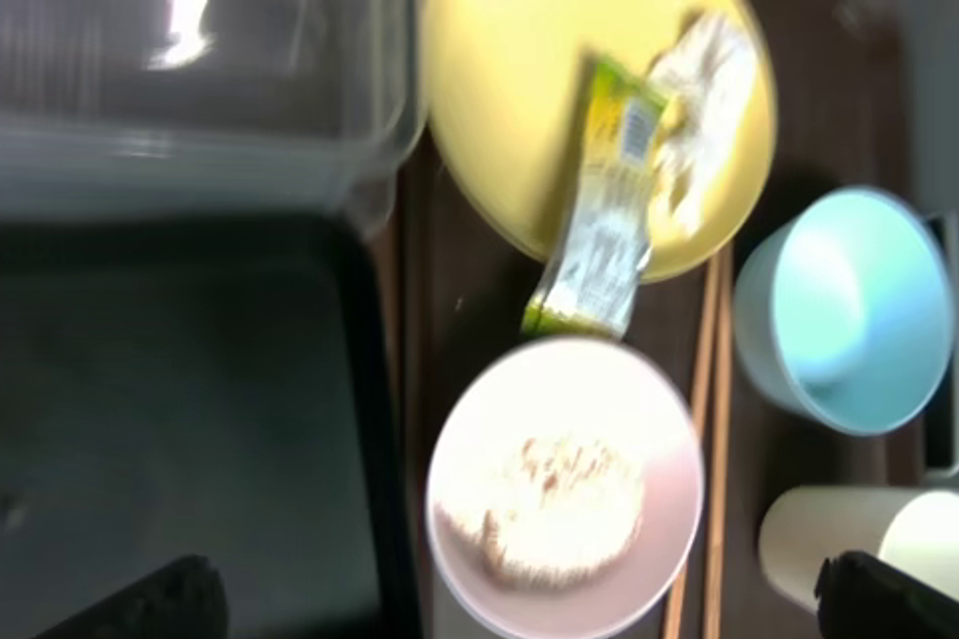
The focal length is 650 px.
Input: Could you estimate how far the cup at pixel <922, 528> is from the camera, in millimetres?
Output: Approximately 287 mm.
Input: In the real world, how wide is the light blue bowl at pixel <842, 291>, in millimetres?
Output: Approximately 119 mm.
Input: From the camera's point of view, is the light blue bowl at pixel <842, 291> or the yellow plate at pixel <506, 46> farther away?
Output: The light blue bowl.
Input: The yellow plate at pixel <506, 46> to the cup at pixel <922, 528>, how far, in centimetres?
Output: Approximately 29.0 cm.
